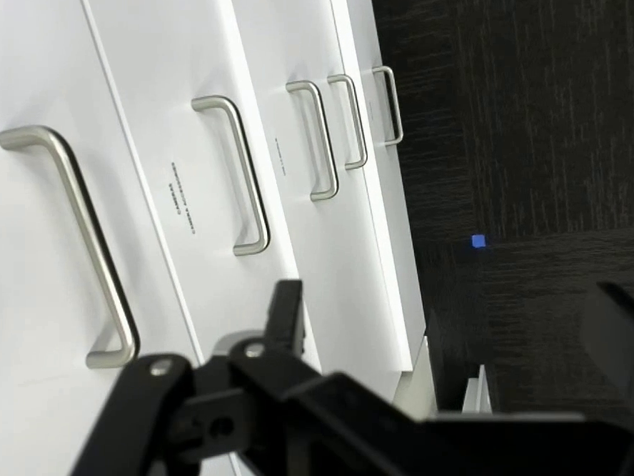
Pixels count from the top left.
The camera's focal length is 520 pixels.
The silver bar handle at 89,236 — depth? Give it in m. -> The silver bar handle at 89,236 sits about 0.218 m away.
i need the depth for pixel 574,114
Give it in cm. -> It's 82.9 cm away.
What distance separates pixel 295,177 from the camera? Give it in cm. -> Somewhere near 47.4 cm.
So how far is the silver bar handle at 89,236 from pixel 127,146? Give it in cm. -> About 8.2 cm, straight-line.
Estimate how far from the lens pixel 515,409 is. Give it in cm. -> It's about 103.1 cm away.
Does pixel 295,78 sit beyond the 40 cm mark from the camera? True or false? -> true
